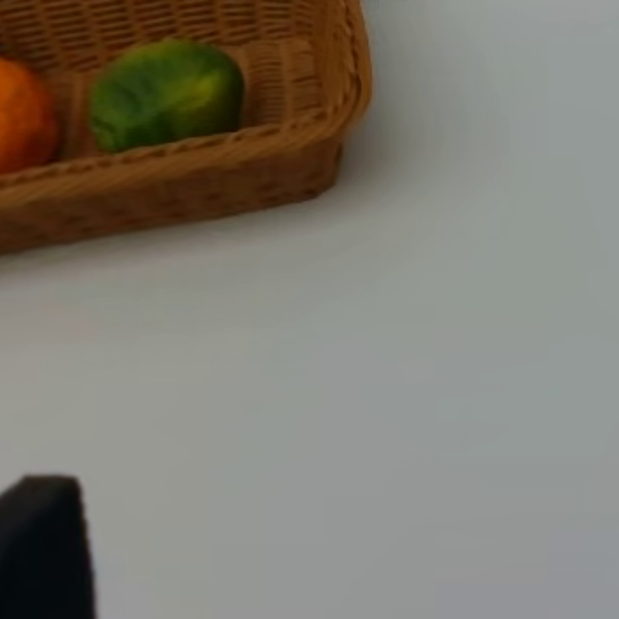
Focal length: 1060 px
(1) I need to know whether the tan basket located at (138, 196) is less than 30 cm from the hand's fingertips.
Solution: no
